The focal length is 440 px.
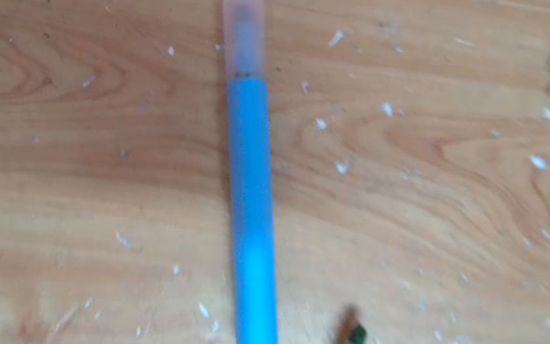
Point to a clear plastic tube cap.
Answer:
(242, 20)

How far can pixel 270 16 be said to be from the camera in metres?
0.171

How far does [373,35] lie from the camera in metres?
0.175

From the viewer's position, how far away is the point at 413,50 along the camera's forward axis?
0.579 ft

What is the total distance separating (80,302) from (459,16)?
181 millimetres

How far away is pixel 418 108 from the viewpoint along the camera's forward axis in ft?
0.582

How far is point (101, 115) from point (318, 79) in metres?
0.085

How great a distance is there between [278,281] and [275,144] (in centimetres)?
5.0

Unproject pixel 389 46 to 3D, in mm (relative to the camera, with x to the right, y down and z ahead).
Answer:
(45, -46, 175)

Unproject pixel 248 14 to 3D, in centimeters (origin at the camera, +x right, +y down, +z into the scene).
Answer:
(-1.0, -5.5, 16.1)

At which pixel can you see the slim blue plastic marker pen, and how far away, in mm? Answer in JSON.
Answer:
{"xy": [252, 214], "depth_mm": 160}

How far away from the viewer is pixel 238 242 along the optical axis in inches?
6.36

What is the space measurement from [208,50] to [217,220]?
0.061m

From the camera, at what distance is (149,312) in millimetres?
169

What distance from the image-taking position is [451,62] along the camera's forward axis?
0.584 feet

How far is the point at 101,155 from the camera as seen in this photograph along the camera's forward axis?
0.166 metres
